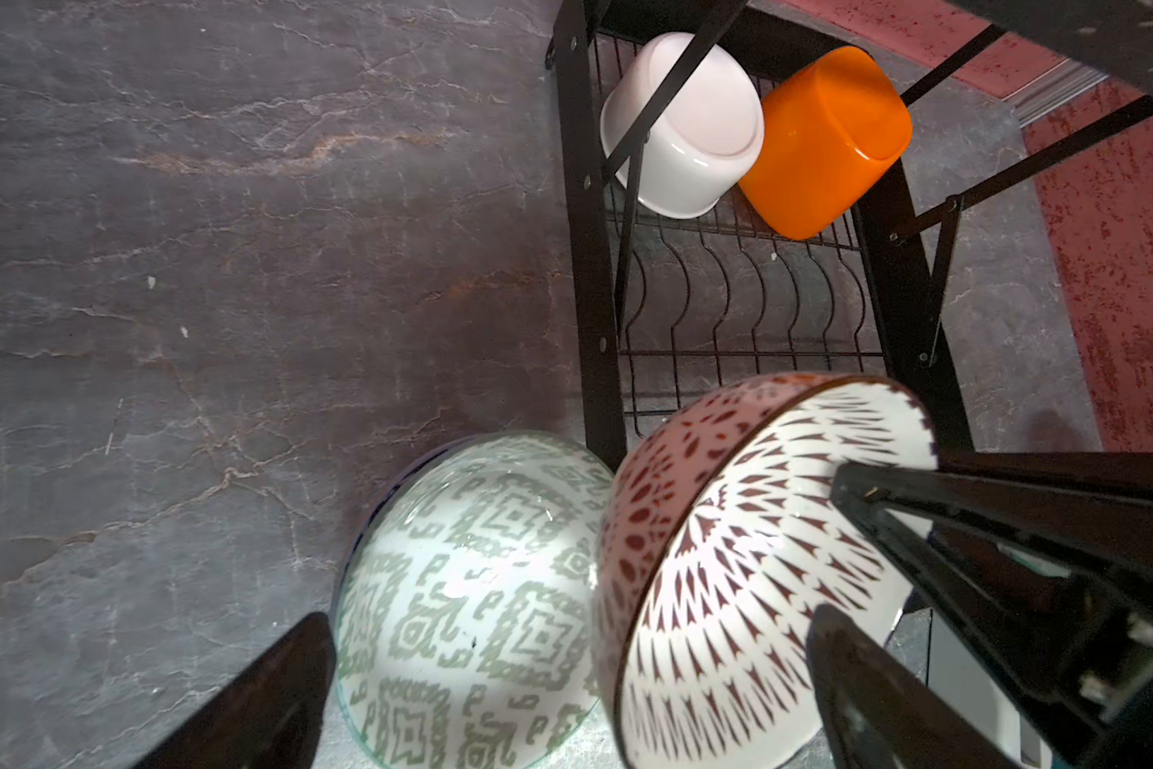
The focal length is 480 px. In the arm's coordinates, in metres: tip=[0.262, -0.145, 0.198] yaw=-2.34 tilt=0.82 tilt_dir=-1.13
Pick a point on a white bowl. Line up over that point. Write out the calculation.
White bowl: at (705, 141)
Where the gripper would land: (482, 584)
Gap right in the image ≈ 0.135 m
Gap up in the image ≈ 0.233 m
Image right, in the arm's axes = (cos(yaw), sin(yaw)) = (cos(-2.34), sin(-2.34)) = (-0.696, -0.718)
Image up, in the arm's axes = (-sin(yaw), cos(yaw)) = (0.718, -0.696)
Move = gap right * image right + gap up * image up = 0.135 * (-0.696, -0.718) + 0.233 * (0.718, -0.696) = (0.073, -0.259) m
Goal = tip + move = (0.262, -0.145) + (0.073, -0.259) = (0.335, -0.404) m
Distance to move = sqrt(0.073^2 + (-0.259)^2) = 0.269 m
Lined up before moving (within 0.02 m)? 0.269 >= 0.02, so no
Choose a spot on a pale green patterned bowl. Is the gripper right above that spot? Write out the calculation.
Pale green patterned bowl: at (479, 523)
Where the gripper would land: (482, 584)
Gap right in the image ≈ -0.003 m
Gap up in the image ≈ 0.019 m
Image right, in the arm's axes = (cos(yaw), sin(yaw)) = (cos(-2.34), sin(-2.34)) = (-0.696, -0.718)
Image up, in the arm's axes = (-sin(yaw), cos(yaw)) = (0.718, -0.696)
Move = gap right * image right + gap up * image up = -0.003 * (-0.696, -0.718) + 0.019 * (0.718, -0.696) = (0.016, -0.011) m
Goal = tip + move = (0.262, -0.145) + (0.016, -0.011) = (0.278, -0.156) m
Distance to move = sqrt(0.016^2 + (-0.011)^2) = 0.019 m
Lined up (within 0.02 m)? 0.019 < 0.02, so yes
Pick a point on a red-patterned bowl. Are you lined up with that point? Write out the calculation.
Red-patterned bowl: at (728, 547)
Where the gripper would land: (482, 584)
Gap right in the image ≈ 0.082 m
Gap up in the image ≈ 0.011 m
Image right, in the arm's axes = (cos(yaw), sin(yaw)) = (cos(-2.34), sin(-2.34)) = (-0.696, -0.718)
Image up, in the arm's axes = (-sin(yaw), cos(yaw)) = (0.718, -0.696)
Move = gap right * image right + gap up * image up = 0.082 * (-0.696, -0.718) + 0.011 * (0.718, -0.696) = (-0.049, -0.067) m
Goal = tip + move = (0.262, -0.145) + (-0.049, -0.067) = (0.213, -0.212) m
Distance to move = sqrt((-0.049)^2 + (-0.067)^2) = 0.083 m
Lined up (within 0.02 m)? 0.083 >= 0.02, so no
